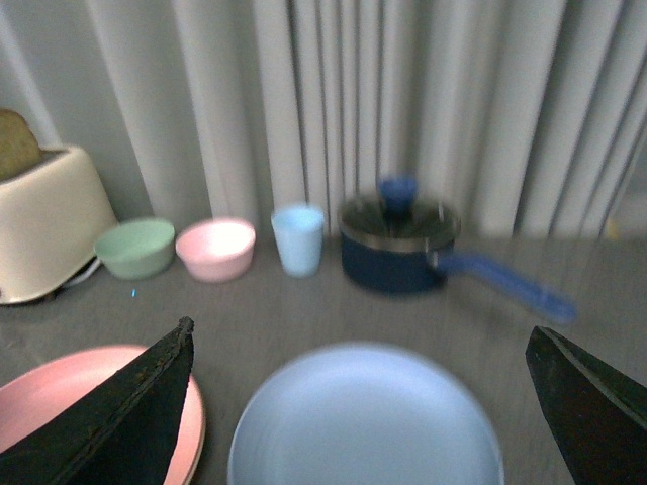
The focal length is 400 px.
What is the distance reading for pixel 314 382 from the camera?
1.345 feet

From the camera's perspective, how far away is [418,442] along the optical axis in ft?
1.19

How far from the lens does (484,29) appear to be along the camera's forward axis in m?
0.54

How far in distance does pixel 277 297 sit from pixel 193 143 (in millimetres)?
295

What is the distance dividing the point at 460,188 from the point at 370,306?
0.923ft

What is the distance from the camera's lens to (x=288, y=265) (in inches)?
23.08

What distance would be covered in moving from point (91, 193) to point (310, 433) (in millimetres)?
502

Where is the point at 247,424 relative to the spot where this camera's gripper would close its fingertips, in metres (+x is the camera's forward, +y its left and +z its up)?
(0.255, 0.076, -0.135)

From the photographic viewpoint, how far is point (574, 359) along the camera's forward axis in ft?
0.28

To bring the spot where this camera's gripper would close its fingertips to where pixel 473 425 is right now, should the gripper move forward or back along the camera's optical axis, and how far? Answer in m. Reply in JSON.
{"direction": "forward", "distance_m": 0.254}

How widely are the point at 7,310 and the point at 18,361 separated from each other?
0.11m

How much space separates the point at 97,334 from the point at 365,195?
0.42m

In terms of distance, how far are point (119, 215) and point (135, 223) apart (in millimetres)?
93

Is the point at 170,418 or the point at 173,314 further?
the point at 173,314

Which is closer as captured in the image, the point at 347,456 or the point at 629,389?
the point at 629,389

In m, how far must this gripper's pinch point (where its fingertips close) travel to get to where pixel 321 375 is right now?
0.33

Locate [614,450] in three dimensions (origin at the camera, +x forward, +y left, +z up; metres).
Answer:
(0.075, -0.054, -0.038)

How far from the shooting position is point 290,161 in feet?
2.02

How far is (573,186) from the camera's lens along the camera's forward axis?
0.63 meters

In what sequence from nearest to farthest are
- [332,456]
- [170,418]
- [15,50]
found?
[170,418] → [332,456] → [15,50]

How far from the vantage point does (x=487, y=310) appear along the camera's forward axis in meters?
0.53

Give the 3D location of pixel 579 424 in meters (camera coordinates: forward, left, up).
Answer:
(0.082, -0.053, -0.037)

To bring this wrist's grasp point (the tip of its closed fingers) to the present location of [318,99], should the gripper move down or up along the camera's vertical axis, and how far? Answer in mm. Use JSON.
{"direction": "up", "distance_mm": 231}

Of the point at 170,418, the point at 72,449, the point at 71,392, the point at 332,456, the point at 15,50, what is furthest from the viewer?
the point at 15,50

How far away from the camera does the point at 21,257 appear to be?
51.8 cm

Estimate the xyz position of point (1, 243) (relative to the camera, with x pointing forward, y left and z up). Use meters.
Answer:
(0.495, 0.400, 0.006)

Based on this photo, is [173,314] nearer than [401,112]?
Yes
